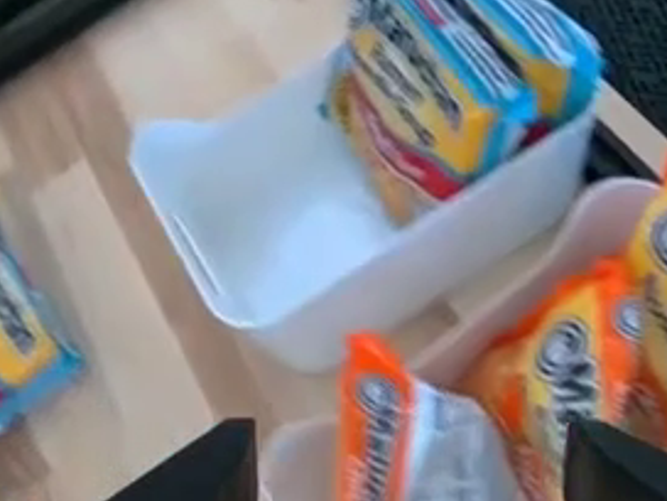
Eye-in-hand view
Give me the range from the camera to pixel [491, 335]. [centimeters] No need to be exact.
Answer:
34
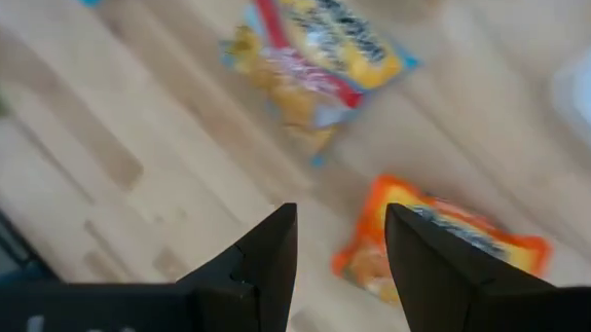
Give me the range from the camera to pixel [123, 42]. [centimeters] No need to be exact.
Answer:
35
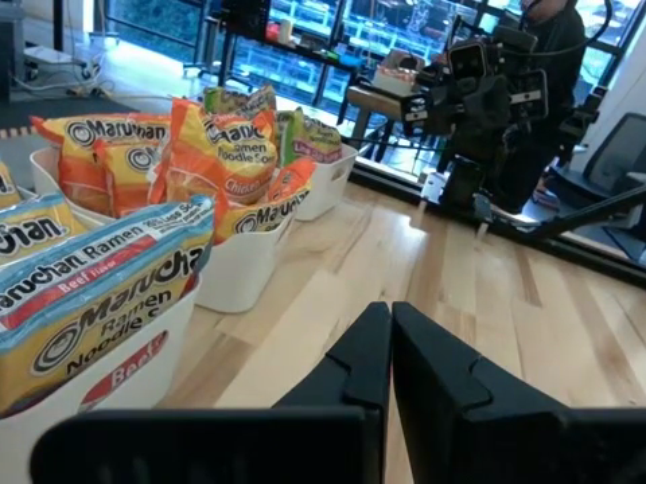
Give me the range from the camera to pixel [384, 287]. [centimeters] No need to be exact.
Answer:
46
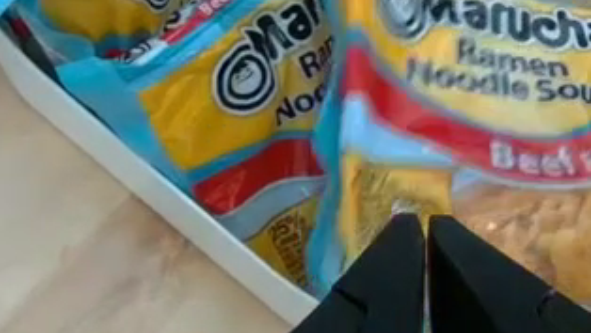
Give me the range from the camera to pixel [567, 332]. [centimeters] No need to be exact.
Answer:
6
